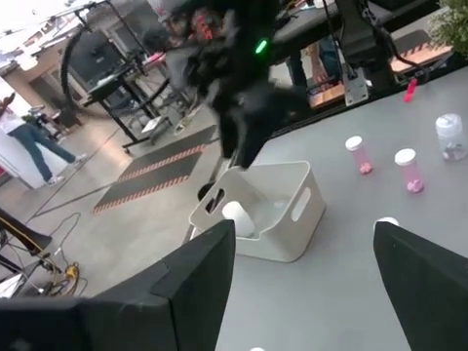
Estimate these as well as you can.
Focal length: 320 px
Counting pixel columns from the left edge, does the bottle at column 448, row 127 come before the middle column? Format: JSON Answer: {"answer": "no"}
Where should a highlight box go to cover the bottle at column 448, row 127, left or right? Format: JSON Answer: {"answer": "right"}
